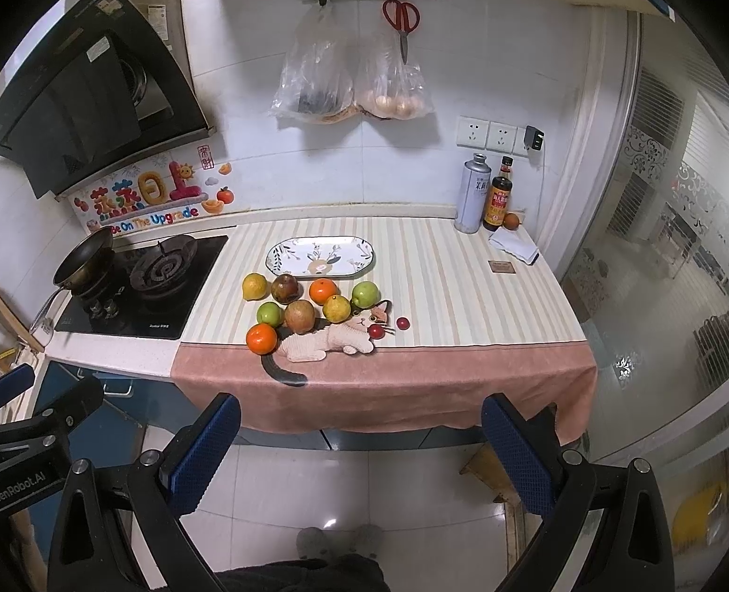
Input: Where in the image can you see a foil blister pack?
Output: No foil blister pack in view.
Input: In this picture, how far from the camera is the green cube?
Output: Not found.
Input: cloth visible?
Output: Yes.
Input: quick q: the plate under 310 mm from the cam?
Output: No.
